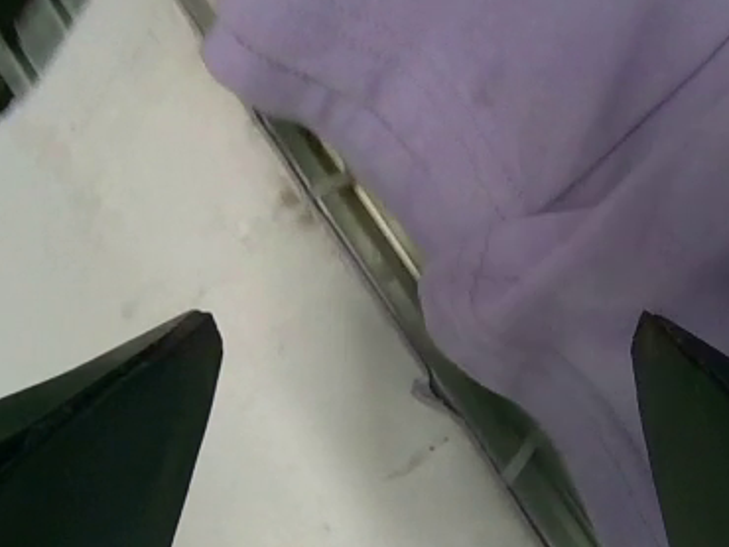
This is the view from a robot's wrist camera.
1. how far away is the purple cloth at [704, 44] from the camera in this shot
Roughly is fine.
160 mm
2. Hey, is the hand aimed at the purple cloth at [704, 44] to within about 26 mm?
no
